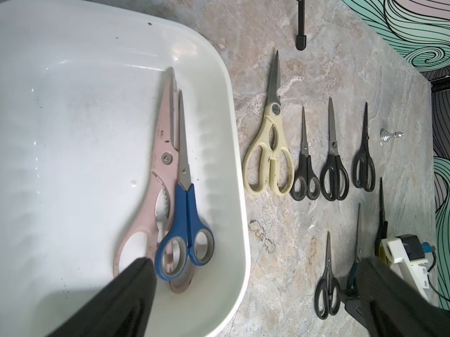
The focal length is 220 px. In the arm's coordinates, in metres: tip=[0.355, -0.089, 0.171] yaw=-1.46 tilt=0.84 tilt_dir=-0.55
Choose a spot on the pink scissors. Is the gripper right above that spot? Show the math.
Pink scissors: pixel (164, 160)
Where the gripper would land: (170, 218)
Error right in the image ≈ -0.007 m
Error up in the image ≈ 0.053 m
Image right, in the arm's axes = (cos(yaw), sin(yaw)) = (cos(-1.46), sin(-1.46)) = (0.111, -0.994)
Image up, in the arm's axes = (-sin(yaw), cos(yaw)) = (0.994, 0.111)
Move = error right * image right + error up * image up = -0.007 * (0.111, -0.994) + 0.053 * (0.994, 0.111) = (0.052, 0.013) m
Goal = tip + move = (0.355, -0.089) + (0.052, 0.013) = (0.407, -0.076) m
Length of the move = sqrt(0.052^2 + 0.013^2) = 0.054 m
Lined up (within 0.02 m)? 0.054 >= 0.02, so no
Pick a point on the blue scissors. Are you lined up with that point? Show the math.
Blue scissors: pixel (186, 227)
Where the gripper would land: (170, 218)
Error right in the image ≈ 0.015 m
Error up in the image ≈ -0.009 m
Image right, in the arm's axes = (cos(yaw), sin(yaw)) = (cos(-1.46), sin(-1.46)) = (0.111, -0.994)
Image up, in the arm's axes = (-sin(yaw), cos(yaw)) = (0.994, 0.111)
Move = error right * image right + error up * image up = 0.015 * (0.111, -0.994) + (-0.009) * (0.994, 0.111) = (-0.007, -0.016) m
Goal = tip + move = (0.355, -0.089) + (-0.007, -0.016) = (0.348, -0.105) m
Length of the move = sqrt((-0.007)^2 + (-0.016)^2) = 0.017 m
Lined up (within 0.02 m)? 0.017 < 0.02, so yes
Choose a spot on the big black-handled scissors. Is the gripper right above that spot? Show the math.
Big black-handled scissors: pixel (363, 169)
Where the gripper would land: (170, 218)
Error right in the image ≈ 0.366 m
Error up in the image ≈ 0.054 m
Image right, in the arm's axes = (cos(yaw), sin(yaw)) = (cos(-1.46), sin(-1.46)) = (0.111, -0.994)
Image up, in the arm's axes = (-sin(yaw), cos(yaw)) = (0.994, 0.111)
Move = error right * image right + error up * image up = 0.366 * (0.111, -0.994) + 0.054 * (0.994, 0.111) = (0.094, -0.358) m
Goal = tip + move = (0.355, -0.089) + (0.094, -0.358) = (0.449, -0.447) m
Length of the move = sqrt(0.094^2 + (-0.358)^2) = 0.370 m
Lined up (within 0.02 m)? 0.370 >= 0.02, so no
